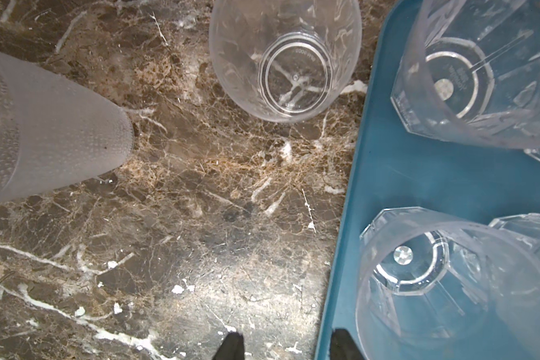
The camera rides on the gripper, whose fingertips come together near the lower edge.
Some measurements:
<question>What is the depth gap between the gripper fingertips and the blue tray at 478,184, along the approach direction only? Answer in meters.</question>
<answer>0.116 meters</answer>
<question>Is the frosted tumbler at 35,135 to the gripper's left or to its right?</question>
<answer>Left</answer>
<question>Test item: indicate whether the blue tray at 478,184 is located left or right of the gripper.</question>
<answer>Right</answer>
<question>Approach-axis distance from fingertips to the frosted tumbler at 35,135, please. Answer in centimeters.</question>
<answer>6.9 centimeters</answer>
